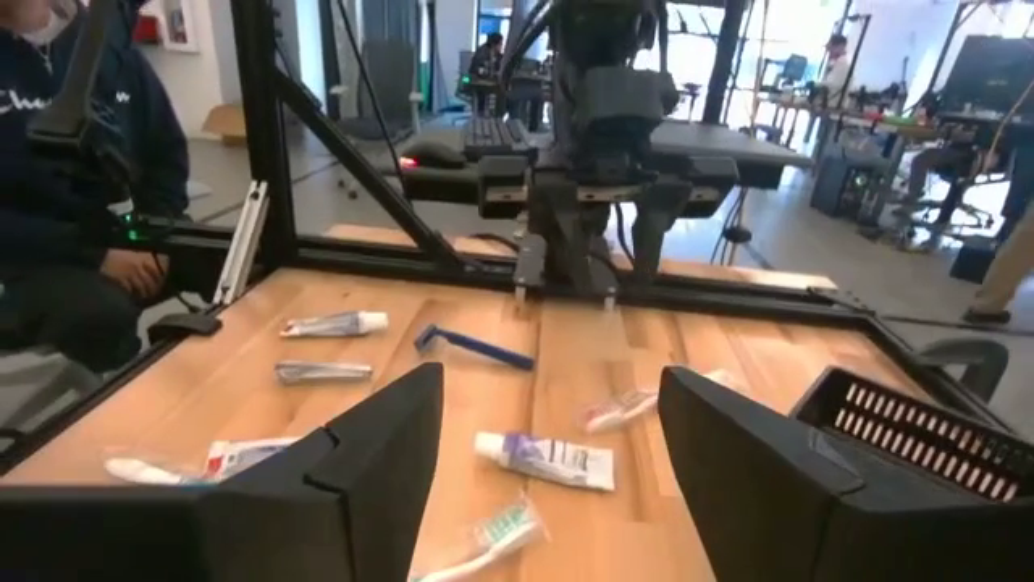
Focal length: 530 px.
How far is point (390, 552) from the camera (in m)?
0.075
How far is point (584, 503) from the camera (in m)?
0.352
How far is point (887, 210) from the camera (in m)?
3.952
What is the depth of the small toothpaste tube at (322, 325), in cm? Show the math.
True size ≈ 9.9 cm
Endpoints: (283, 329), (386, 320)
Size in the image = √((386 - 283)² + (329 - 320)²) = 103 px
Depth = focal length × true size / size in the image = 530 × 9.9 / 103 = 50.9 cm
